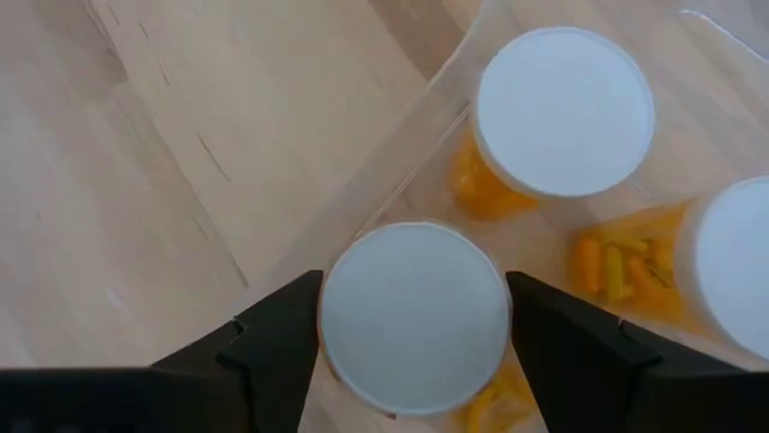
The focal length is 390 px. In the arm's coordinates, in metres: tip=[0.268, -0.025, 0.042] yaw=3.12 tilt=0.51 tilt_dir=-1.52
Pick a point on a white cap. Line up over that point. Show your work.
White cap: at (415, 298)
Going straight down, the gripper lands at: (421, 285)
Error right in the picture: about -0.002 m
Error up in the picture: about -0.003 m
Picture right, in the arm's axes = (cos(yaw), sin(yaw)) = (cos(3.12), sin(3.12)) = (-1.000, 0.022)
Picture up, in the arm's axes = (-sin(yaw), cos(yaw)) = (-0.022, -1.000)
Move = error right * picture right + error up * picture up = -0.002 * (-1.000, 0.022) + (-0.003) * (-0.022, -1.000) = (0.002, 0.003) m
New position = tip + move = (0.268, -0.025) + (0.002, 0.003) = (0.270, -0.022) m
Distance to move = sqrt(0.002^2 + 0.003^2) = 0.004 m
Lined up to begin with (within 0.02 m)? 0.004 < 0.02, so yes
